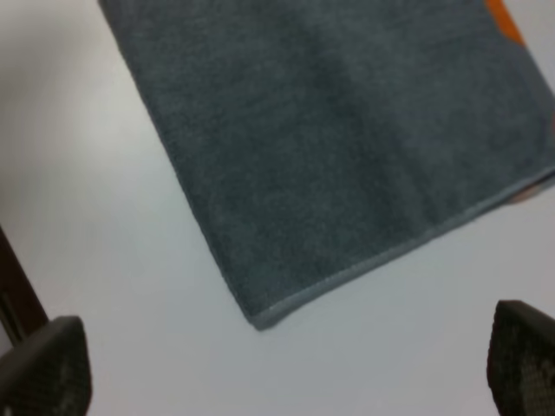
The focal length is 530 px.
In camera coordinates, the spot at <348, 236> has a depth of 41 centimeters.
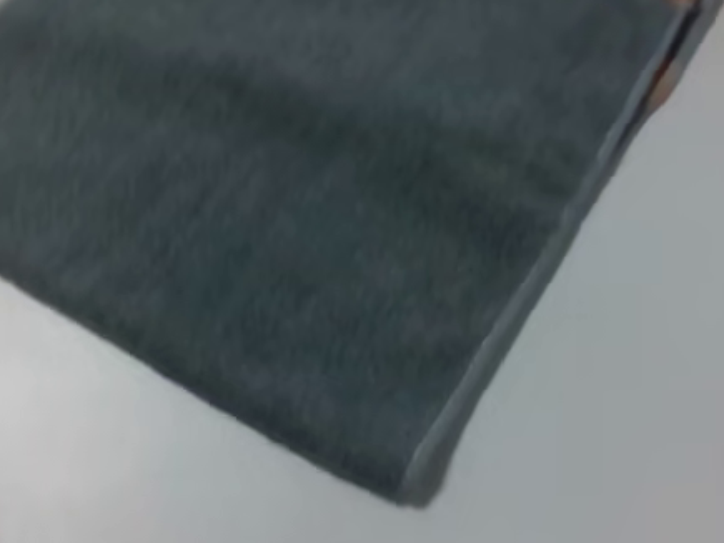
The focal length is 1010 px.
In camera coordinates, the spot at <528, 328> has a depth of 45 centimeters.
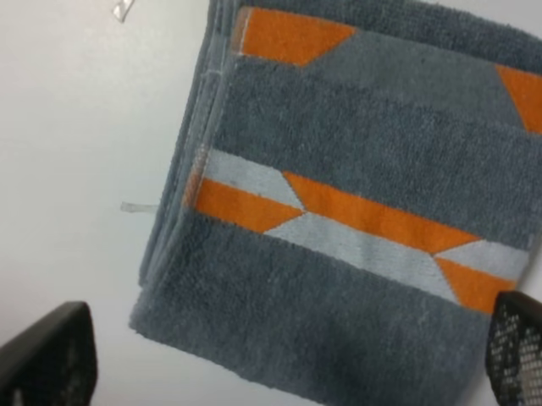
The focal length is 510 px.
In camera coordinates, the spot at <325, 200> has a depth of 24 centimeters.
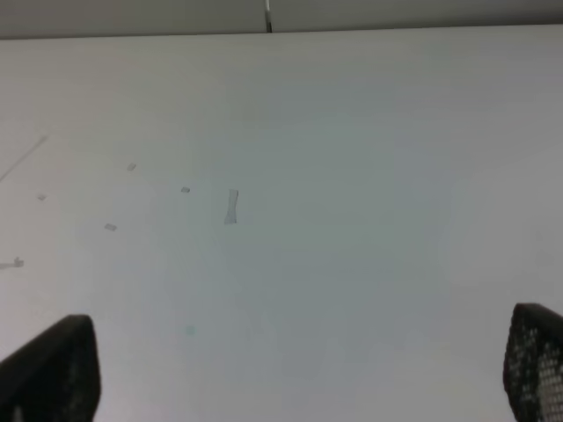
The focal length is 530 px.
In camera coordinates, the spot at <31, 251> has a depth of 46 centimeters.
